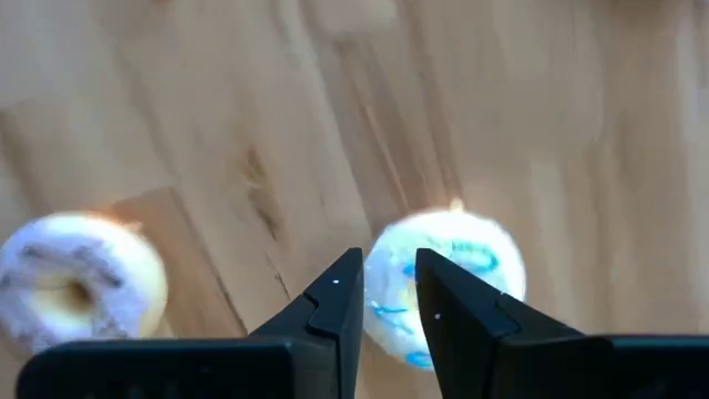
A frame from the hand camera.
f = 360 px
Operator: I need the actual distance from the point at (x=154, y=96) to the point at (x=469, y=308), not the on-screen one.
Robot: 0.187m
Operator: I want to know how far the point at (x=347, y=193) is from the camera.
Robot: 0.192m
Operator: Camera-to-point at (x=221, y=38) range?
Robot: 0.177m
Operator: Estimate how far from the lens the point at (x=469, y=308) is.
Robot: 0.067m
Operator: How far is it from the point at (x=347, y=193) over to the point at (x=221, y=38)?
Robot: 0.100m
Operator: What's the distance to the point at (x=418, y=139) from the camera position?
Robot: 0.185m
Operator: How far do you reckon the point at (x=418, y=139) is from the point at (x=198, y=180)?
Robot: 0.119m
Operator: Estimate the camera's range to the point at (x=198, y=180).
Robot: 0.193m
